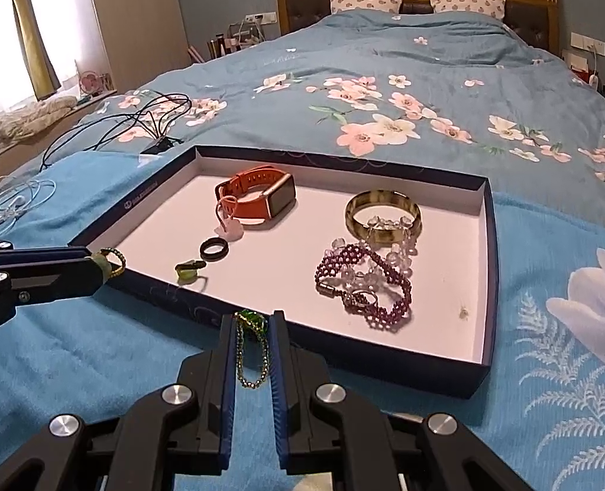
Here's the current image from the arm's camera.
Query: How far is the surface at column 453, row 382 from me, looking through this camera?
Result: 16.0 centimetres
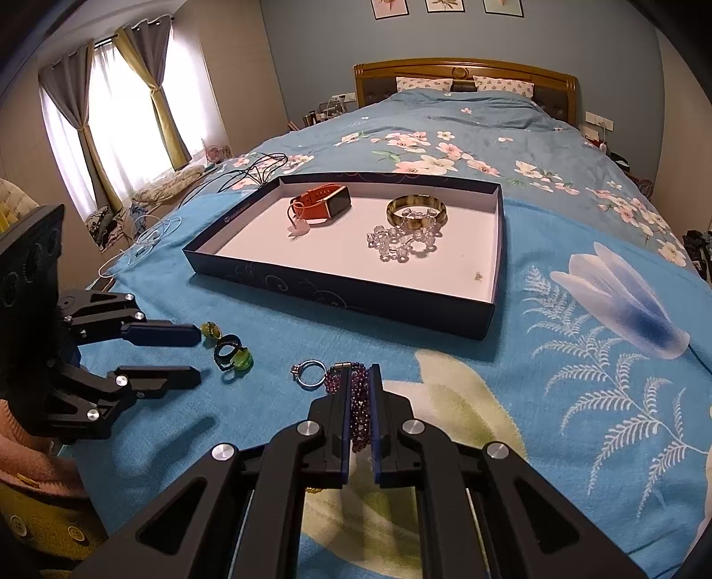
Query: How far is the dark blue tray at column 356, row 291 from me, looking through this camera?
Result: 17.3 centimetres
